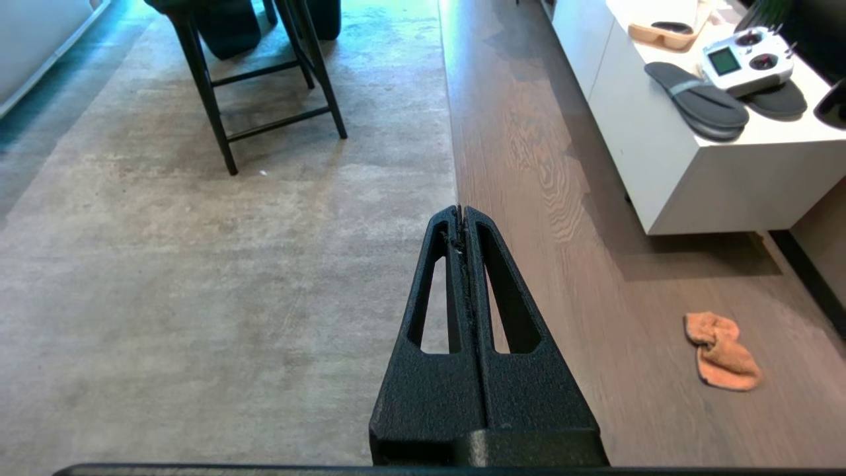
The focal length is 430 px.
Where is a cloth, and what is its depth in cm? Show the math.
Position in the image: (720, 354)
Endpoints: (696, 363), (738, 341)
Apparent size = √((738 - 696)² + (363 - 341)²) = 47 px
Real size ≈ 10.6 cm
Distance = focal length × real size / apparent size = 430 × 10.6 / 47 = 97.0 cm
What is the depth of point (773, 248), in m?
1.21
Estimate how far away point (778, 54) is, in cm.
91.9
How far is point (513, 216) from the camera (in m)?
1.31
